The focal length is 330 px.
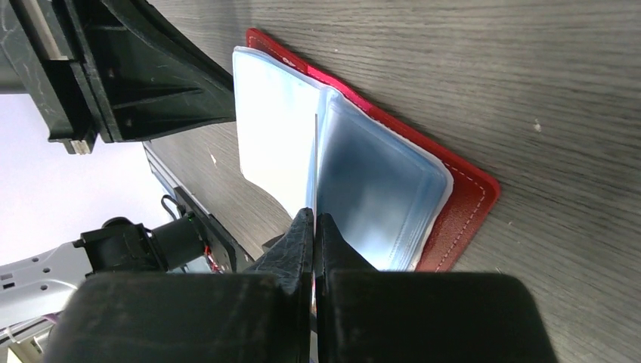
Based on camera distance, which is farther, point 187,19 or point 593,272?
point 187,19

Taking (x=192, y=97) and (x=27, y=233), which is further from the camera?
(x=27, y=233)

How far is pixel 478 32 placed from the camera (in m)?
0.097

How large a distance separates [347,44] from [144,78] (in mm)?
115

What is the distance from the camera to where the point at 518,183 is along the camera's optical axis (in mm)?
103

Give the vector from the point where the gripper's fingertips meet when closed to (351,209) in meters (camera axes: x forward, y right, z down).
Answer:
(0.007, 0.017, -0.004)

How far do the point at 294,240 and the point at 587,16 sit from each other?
97 mm

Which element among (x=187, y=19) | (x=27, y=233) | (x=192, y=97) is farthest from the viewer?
(x=27, y=233)

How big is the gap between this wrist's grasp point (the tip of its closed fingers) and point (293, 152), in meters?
0.049

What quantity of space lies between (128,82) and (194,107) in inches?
1.44

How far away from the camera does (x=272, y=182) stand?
21.1 cm

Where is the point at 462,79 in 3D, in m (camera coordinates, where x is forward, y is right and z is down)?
(0.106, 0.046, -0.033)

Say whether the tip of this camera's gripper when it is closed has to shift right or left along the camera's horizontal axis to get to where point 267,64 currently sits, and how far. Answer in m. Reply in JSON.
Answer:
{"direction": "left", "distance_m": 0.025}

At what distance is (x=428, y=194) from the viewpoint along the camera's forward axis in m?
0.123

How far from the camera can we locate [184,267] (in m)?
0.456

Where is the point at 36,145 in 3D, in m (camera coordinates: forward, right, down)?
(0.558, -0.493, -0.064)

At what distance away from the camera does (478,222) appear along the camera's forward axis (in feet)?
0.384

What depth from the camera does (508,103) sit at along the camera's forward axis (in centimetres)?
9.7

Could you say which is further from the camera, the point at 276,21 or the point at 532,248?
the point at 276,21

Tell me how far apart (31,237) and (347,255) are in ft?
2.477

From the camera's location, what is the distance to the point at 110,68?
0.548ft

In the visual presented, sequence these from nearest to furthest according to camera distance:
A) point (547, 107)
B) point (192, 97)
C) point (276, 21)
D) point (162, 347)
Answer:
point (162, 347) → point (547, 107) → point (276, 21) → point (192, 97)

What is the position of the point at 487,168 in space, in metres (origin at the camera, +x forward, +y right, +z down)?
(0.110, 0.056, -0.005)

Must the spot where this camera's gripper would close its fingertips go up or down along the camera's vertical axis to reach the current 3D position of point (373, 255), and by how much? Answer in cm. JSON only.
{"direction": "down", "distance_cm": 1.8}

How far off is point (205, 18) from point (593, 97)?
0.241m

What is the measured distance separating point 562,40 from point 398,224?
0.274 ft

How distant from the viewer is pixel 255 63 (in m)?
0.171
